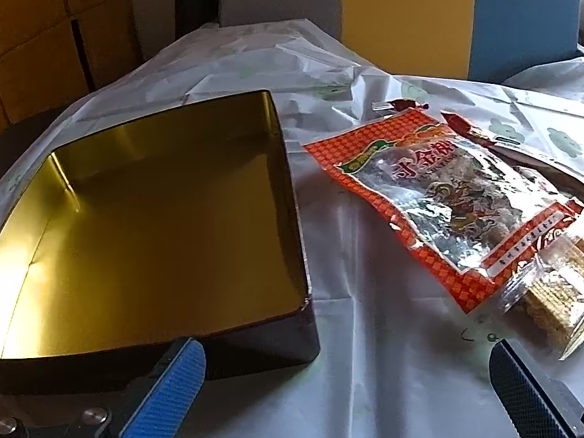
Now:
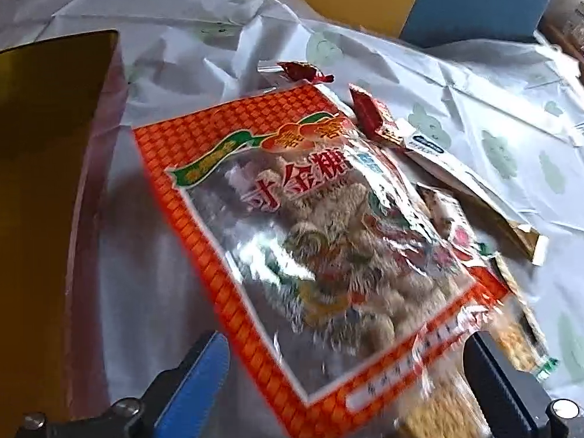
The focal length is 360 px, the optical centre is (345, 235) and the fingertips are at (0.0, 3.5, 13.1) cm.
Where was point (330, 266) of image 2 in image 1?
[459, 201]
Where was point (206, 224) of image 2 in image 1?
[372, 188]
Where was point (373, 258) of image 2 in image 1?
[485, 191]
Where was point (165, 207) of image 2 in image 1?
[341, 183]
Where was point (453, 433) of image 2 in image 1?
[568, 301]
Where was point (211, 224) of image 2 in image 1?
[375, 188]
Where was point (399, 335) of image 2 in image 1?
[512, 230]
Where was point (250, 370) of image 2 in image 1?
[420, 259]
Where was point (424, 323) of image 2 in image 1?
[527, 222]
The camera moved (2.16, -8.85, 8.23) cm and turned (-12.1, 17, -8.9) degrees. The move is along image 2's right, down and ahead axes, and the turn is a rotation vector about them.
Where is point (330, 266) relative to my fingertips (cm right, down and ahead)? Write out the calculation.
Match in image 1: (459, 201)
Lens distortion: small
With the camera's turn undone = (459, 201) rotated by (12.1, -17, 8.9) degrees = (360, 135)
Shift in y = 135 - 266 = -131 px
Pixels from centre = 135 - 235 = -100 px
Depth = (focal length * move down - pixels from centre * move ahead) / shift = (360 * (-8.85) - (-100) * 8.23) / (-131) = (-3186 - (-823)) / (-131) = -2363 / (-131) = 18.0 cm
Right of the camera = (x - centre x) * depth / focal length = (330 - 345) * 18.0 / 360 = -0.8 cm
Down from the camera = (y - centre y) * depth / focal length = (266 - 235) * 18.0 / 360 = 1.6 cm
Offset = (right, down, depth) - fingertips = (-0.8, 1.6, 18.0) - (0.0, 3.5, 13.1) = (-0.8, -1.9, 4.9) cm
Would the fingertips close on that exact spot? no
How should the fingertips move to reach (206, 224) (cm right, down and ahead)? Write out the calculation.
Match in image 1: (372, 188)
Lens distortion: small
With the camera's turn undone = (372, 188) rotated by (12.1, -17, 8.9) degrees = (276, 102)
Shift in y = 102 - 224 = -122 px
Pixels from centre = 102 - 235 = -133 px
Depth = (focal length * move down - pixels from centre * move ahead) / shift = (360 * (-8.85) - (-133) * 8.23) / (-122) = (-3186 - (-1094.59)) / (-122) = -2091.41 / (-122) = 17.1 cm
Right of the camera ~ -7.0 cm
Down from the camera ~ -0.5 cm
Offset = (right, down, depth) - fingertips = (-7.0, -0.5, 17.1) - (0.0, 3.5, 13.1) = (-7.0, -4.0, 4.0) cm
Would the fingertips close on that exact spot? no
